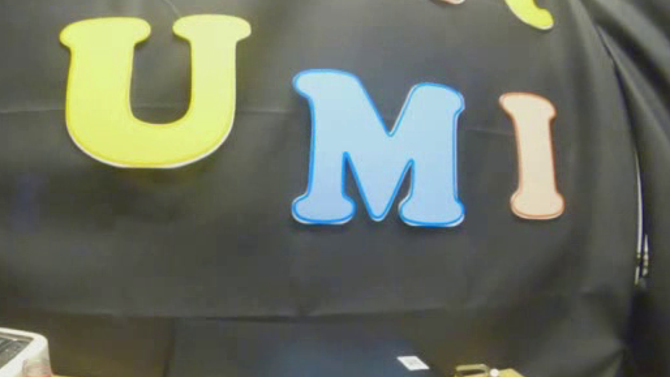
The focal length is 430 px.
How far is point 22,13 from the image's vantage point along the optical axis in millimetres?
609

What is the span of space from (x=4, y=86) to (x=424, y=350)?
1047 mm

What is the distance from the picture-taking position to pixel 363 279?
78.7cm

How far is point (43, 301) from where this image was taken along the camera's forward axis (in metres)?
0.602

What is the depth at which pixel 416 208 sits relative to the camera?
2.720 feet

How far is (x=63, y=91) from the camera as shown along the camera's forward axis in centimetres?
62.6

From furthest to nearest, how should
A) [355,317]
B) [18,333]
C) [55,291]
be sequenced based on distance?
[355,317] > [55,291] > [18,333]

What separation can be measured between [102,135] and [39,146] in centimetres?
12.3

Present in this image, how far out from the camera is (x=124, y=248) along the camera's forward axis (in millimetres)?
652

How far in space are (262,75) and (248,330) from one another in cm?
51.4

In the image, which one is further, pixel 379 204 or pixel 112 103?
pixel 379 204

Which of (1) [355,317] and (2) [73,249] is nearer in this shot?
(2) [73,249]

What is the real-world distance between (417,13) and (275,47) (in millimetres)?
369

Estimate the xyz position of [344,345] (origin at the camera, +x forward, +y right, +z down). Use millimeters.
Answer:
(565, 28, 246)

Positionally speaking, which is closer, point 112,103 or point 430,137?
point 112,103

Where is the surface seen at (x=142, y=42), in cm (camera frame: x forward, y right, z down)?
(70.0, -33.8, -33.1)

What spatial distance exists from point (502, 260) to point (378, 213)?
335 millimetres

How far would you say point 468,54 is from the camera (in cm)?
91.7

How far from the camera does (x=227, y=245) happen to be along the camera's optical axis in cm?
71.1

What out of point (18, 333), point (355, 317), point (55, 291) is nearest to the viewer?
point (18, 333)

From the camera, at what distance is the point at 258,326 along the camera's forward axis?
0.601 metres

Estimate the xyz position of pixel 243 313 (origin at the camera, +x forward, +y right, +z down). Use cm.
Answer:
(71.9, -15.9, 25.9)

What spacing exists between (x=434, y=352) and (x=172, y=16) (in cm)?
94.7
